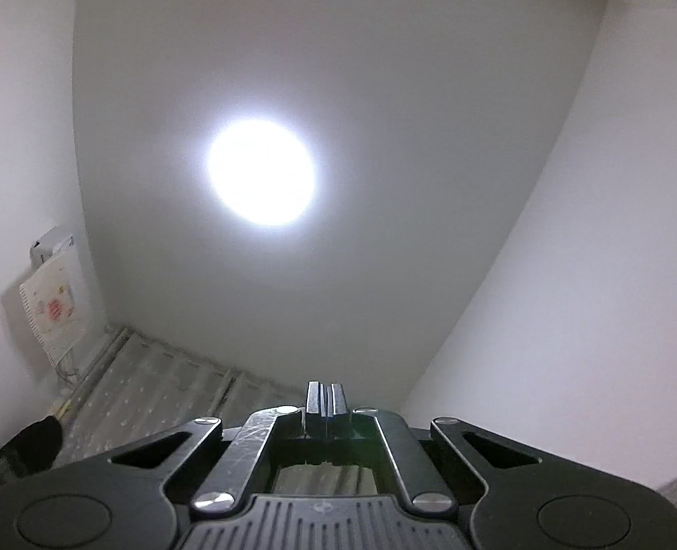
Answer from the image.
Depth estimate for the point at (343, 484), please. 257cm.
The point at (522, 281) is how far from the camera? 166cm.
Between the point at (132, 66) and the point at (556, 72), which is further from where the shot was taken? The point at (132, 66).
